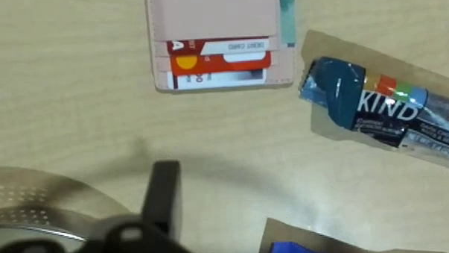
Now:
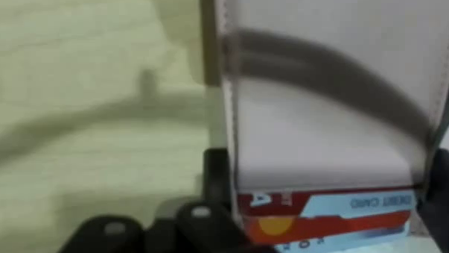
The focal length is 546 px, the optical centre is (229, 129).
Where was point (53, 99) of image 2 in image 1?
[3, 19]
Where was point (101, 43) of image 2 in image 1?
out of view
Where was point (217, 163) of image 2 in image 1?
on the gripper
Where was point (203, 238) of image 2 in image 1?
on the gripper
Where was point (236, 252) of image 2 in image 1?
on the gripper
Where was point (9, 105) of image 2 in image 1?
out of view
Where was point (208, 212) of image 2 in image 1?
on the gripper
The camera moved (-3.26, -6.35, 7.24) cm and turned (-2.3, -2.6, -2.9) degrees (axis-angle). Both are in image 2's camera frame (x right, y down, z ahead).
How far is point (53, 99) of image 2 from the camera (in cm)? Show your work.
Same point in image 1: (3, 19)
Lens distortion: small
With the camera's turn undone = (3, 19) rotated by (2.3, 2.6, 2.9) degrees = (36, -13)
Parallax in y = -13 - 99 = -112 px
Pixels from centre = -13 - 129 = -142 px
Depth = (focal length × move down - pixels from centre × move ahead) / parallax = (546 × (-6.35) - (-142) × 7.24) / (-112) = (-3467.1 - (-1028.08)) / (-112) = -2439.02 / (-112) = 21.8 cm
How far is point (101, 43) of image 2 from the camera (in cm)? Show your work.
Same point in image 1: out of view, so can't triangulate
Depth by eye ≈ 21.3 cm
